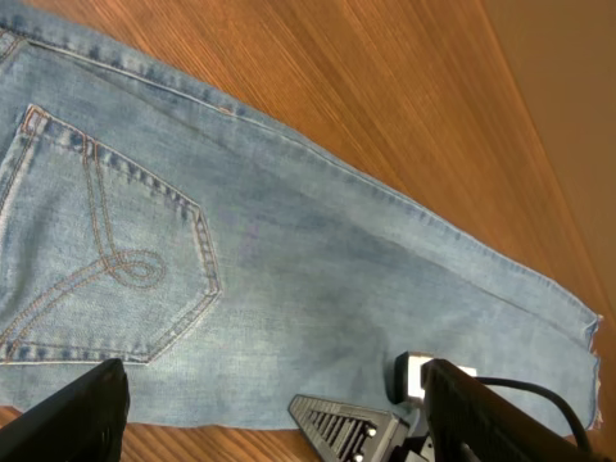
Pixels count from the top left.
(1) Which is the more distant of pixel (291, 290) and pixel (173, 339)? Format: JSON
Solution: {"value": "pixel (291, 290)"}
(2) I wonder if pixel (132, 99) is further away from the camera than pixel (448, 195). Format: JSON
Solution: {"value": false}
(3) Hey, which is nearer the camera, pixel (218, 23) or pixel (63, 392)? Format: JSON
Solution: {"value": "pixel (63, 392)"}
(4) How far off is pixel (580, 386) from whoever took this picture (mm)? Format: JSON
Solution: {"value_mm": 647}
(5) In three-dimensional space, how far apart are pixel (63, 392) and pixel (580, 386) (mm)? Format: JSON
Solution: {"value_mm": 759}
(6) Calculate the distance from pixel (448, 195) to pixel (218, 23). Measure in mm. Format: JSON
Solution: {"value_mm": 292}
